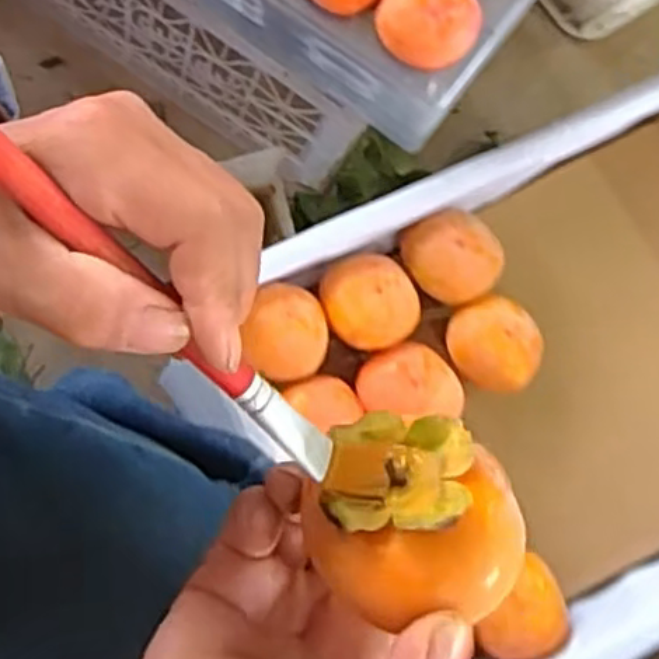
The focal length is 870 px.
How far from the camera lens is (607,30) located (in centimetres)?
85.7

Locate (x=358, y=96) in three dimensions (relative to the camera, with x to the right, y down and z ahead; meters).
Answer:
(0.019, -0.158, 0.579)

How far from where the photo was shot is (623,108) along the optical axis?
0.598 metres

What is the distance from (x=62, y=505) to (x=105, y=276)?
0.174 metres

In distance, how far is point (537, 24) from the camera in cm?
85.8

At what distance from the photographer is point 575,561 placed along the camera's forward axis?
62.3cm

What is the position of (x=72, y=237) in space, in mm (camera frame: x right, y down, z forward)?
(-68, -24, 221)

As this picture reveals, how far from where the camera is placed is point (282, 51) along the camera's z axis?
0.594 m

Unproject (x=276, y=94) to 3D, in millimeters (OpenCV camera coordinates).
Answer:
(-41, -185, 667)

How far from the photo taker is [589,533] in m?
0.631

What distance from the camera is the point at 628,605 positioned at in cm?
58.7

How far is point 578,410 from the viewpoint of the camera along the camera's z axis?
0.651m

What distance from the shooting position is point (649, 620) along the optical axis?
22.66 inches
